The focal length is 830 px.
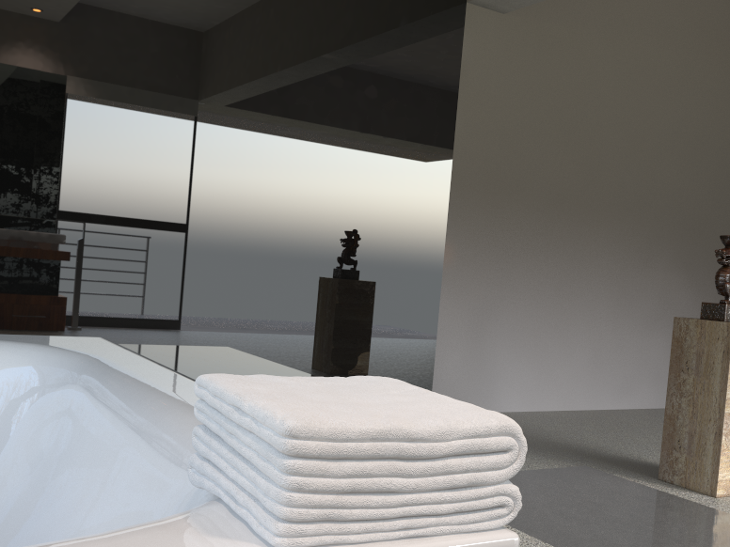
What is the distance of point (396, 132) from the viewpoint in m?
4.48

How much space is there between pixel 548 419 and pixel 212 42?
2.76m

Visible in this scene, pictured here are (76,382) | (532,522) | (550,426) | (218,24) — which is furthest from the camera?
(550,426)

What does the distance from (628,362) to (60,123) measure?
378 cm

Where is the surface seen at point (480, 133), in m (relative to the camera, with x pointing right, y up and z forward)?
(0.66, 0.80, 4.76)

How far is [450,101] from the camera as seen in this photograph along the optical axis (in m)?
4.64

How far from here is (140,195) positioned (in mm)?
3813

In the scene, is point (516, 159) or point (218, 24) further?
point (516, 159)

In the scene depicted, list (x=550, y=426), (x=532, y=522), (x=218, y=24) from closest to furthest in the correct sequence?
(x=532, y=522) → (x=218, y=24) → (x=550, y=426)

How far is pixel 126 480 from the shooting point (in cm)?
149

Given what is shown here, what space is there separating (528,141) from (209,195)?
2.00 meters

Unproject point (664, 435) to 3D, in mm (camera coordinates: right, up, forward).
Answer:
(1268, -686, 3460)

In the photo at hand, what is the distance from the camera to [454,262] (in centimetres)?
471

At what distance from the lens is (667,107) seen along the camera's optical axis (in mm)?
5544

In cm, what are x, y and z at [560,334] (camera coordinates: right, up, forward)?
(122, -38, 516)

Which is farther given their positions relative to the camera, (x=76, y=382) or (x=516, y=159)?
(x=516, y=159)

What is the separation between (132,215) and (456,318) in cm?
190

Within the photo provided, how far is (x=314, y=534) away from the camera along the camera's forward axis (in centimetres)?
82

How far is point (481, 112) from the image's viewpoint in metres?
4.76

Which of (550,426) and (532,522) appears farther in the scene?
(550,426)

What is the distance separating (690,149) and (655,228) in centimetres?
64

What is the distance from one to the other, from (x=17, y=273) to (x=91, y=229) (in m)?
0.35

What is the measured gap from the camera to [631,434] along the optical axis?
452cm
